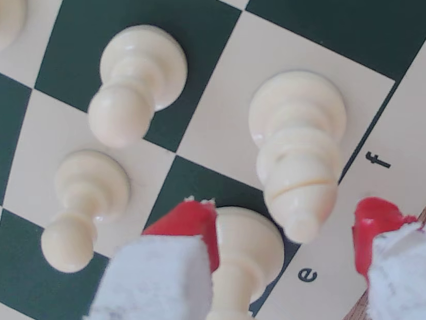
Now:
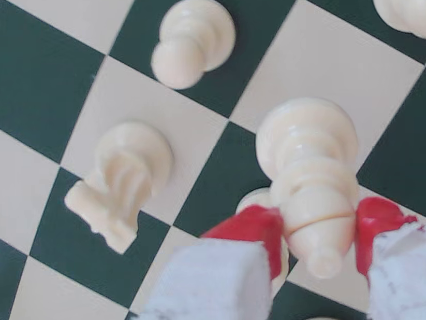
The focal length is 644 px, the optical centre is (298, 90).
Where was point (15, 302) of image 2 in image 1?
out of view
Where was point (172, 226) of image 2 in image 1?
[33, 90]
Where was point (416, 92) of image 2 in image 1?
out of view
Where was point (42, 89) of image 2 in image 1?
out of view
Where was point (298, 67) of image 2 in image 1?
out of view
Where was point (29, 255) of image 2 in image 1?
out of view
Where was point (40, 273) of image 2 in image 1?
out of view
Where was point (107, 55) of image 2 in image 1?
out of view
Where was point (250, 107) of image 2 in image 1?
out of view
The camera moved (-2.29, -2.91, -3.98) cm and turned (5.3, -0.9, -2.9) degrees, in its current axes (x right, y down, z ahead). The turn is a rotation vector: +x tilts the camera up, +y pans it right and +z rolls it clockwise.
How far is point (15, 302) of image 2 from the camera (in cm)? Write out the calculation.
Same point in image 1: out of view, so can't triangulate
Depth ≈ 18.6 cm
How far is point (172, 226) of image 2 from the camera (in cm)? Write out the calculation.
Same point in image 1: (33, 90)
Lens distortion: too large to triangulate
Depth ≈ 17.6 cm
